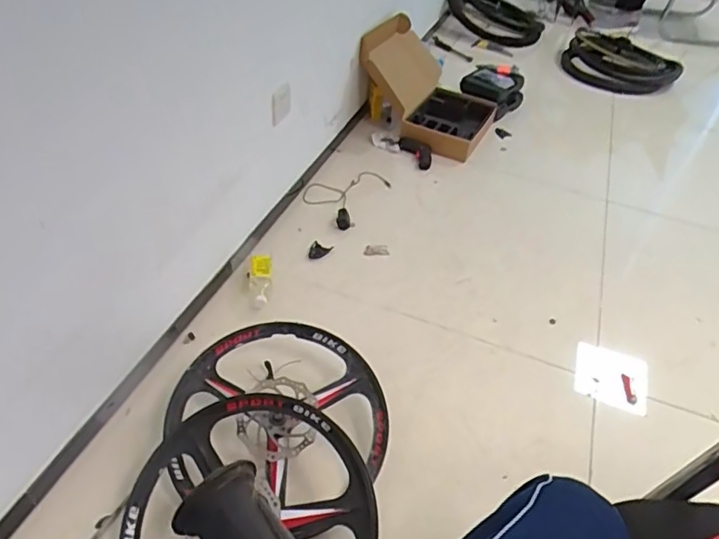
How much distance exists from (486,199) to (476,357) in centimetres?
66.1

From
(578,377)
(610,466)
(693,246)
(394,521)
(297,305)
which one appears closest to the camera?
(394,521)

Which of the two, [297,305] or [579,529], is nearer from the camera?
[579,529]

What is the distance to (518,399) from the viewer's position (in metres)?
1.231

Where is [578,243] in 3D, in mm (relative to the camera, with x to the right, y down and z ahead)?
(621, -72, 1567)

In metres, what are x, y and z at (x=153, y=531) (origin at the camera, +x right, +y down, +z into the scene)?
(-0.362, 0.460, 0.975)

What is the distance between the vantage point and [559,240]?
1.576 m

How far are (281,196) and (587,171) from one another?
115.7cm

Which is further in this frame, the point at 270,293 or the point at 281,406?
the point at 270,293

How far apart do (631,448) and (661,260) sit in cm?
72.8

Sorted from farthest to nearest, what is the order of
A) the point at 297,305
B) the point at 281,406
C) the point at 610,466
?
the point at 297,305 → the point at 610,466 → the point at 281,406

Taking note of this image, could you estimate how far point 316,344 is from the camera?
118.5cm

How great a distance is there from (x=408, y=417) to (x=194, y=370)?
1.508 ft

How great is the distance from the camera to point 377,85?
1.997 meters

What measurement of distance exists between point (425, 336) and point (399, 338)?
6.4 cm

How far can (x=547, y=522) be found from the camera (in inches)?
20.44

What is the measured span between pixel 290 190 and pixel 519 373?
84.4cm

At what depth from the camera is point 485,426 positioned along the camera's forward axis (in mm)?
1196

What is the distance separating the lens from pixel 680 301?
1.518 meters

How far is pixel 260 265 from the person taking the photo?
139.8 cm

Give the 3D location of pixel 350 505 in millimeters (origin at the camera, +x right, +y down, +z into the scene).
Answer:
(-13, 366, 857)

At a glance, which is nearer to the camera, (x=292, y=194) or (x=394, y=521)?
(x=394, y=521)

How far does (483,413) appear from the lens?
1210mm
